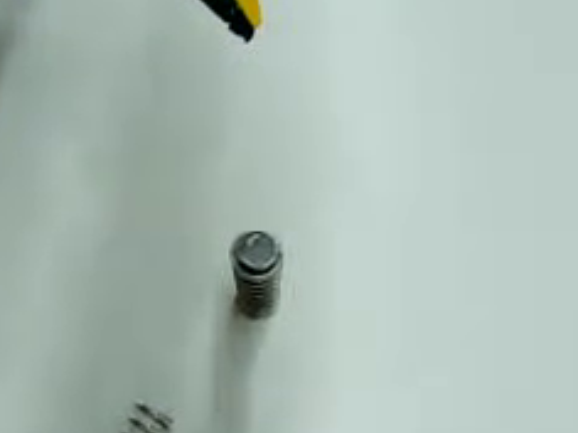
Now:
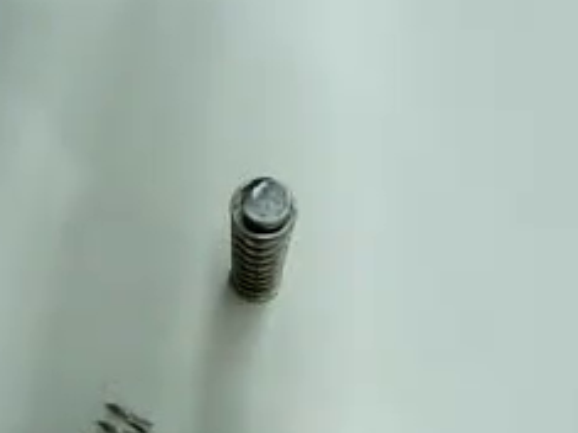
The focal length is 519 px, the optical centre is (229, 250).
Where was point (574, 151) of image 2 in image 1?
[556, 170]
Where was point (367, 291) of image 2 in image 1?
[357, 307]
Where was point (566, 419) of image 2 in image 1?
[538, 419]
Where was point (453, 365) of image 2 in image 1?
[432, 371]
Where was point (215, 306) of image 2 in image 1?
[224, 322]
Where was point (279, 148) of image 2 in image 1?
[281, 180]
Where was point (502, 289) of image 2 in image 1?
[480, 302]
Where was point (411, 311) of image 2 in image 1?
[396, 324]
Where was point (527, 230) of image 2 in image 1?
[506, 247]
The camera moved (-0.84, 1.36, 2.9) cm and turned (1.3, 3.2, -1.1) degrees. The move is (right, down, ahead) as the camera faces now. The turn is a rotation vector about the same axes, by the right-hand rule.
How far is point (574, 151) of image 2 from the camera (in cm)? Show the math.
Same point in image 1: (556, 170)
Lens distortion: too large to triangulate
Estimated depth ~ 19.3 cm
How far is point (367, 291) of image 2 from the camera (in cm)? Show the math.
Same point in image 1: (357, 307)
Lens distortion: small
With the camera's turn undone = (357, 307) rotated by (-1.3, -3.2, 1.1) degrees = (326, 320)
Disparity in x = 326 - 367 = -41 px
Pixels from centre = 326 - 229 = 97 px
Depth = (focal length * move right - pixels from centre * move ahead) / disparity = (519 * (-0.84) - 97 * 2.9) / (-41) = (-435.96 - 281.3) / (-41) = -717.26 / (-41) = 17.5 cm
